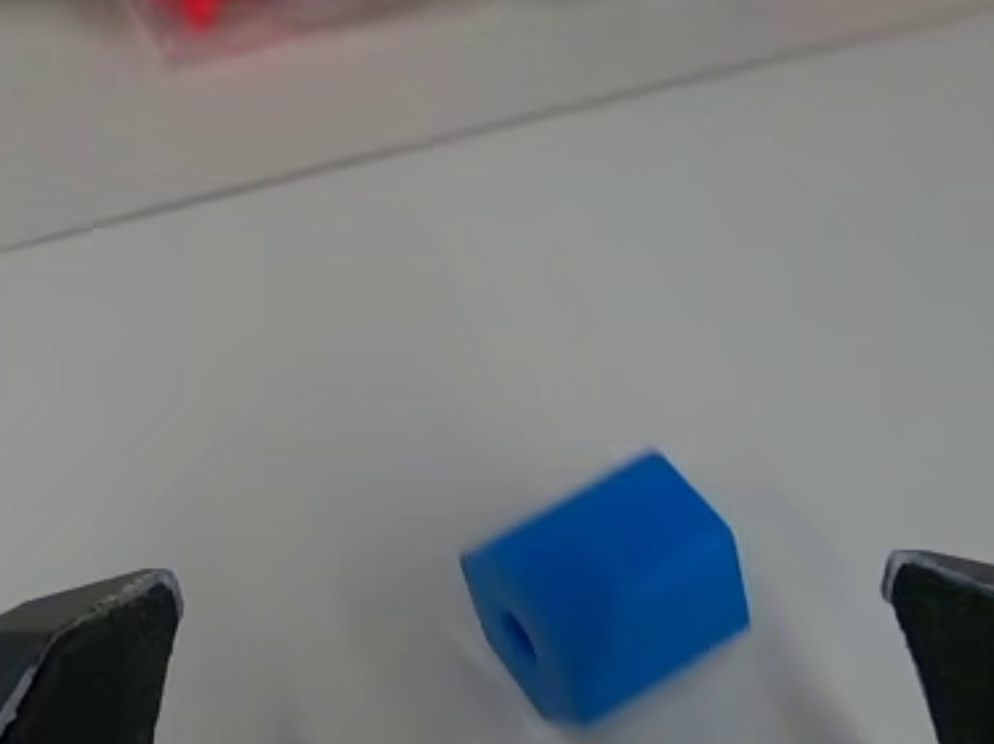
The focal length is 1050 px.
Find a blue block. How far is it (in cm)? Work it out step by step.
Position in the image: (607, 585)
Endpoints: (500, 656), (723, 522)
Apparent span = √((723 − 500)² + (656 − 522)²) = 260 px
Physical span ≈ 3.6 cm
Distance = focal length × physical span ÷ apparent span = 1050 × 3.6 ÷ 260 = 14.5 cm
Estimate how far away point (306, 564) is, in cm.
16.6
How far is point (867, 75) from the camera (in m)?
0.240
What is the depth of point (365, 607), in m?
0.161
